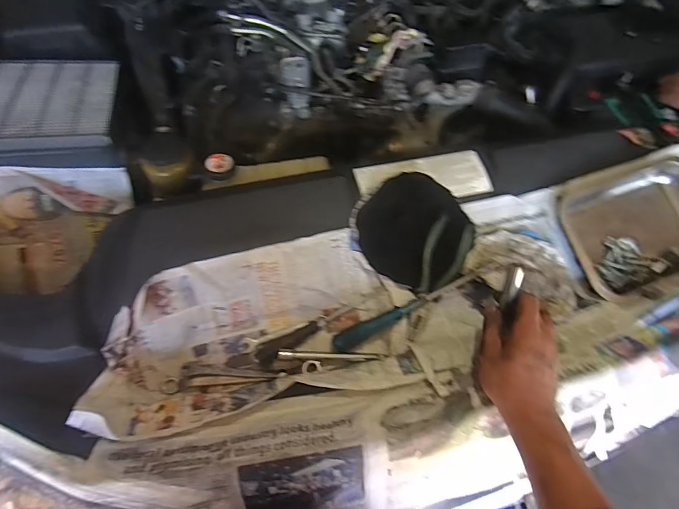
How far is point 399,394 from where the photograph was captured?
50.1cm

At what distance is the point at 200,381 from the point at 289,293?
0.17 meters

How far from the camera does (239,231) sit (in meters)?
0.60

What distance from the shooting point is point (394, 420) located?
1.537ft

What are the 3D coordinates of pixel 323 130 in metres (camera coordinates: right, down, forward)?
(-0.034, -0.257, 0.832)

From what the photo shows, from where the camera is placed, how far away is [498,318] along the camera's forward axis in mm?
490

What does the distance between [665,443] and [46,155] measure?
204.8 cm

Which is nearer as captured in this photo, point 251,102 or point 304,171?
point 304,171

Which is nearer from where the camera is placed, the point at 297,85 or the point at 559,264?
the point at 559,264

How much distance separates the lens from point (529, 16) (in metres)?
0.97

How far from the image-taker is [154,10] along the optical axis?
2.749 feet

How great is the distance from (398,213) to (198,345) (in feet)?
1.15

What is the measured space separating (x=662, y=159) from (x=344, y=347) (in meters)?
0.62

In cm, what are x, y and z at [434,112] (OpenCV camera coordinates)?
(19.7, -29.6, 83.6)

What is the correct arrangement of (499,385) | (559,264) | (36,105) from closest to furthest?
(499,385), (559,264), (36,105)

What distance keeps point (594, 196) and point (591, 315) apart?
0.22 m

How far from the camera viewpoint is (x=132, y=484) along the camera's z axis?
42.7 cm

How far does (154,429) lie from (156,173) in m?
0.39

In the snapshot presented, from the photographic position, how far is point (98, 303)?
0.55 m

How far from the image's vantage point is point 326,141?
0.84m

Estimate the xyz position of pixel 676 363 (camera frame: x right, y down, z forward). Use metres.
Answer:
(0.458, 0.149, 0.544)

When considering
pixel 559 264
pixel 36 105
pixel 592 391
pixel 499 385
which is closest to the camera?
pixel 499 385
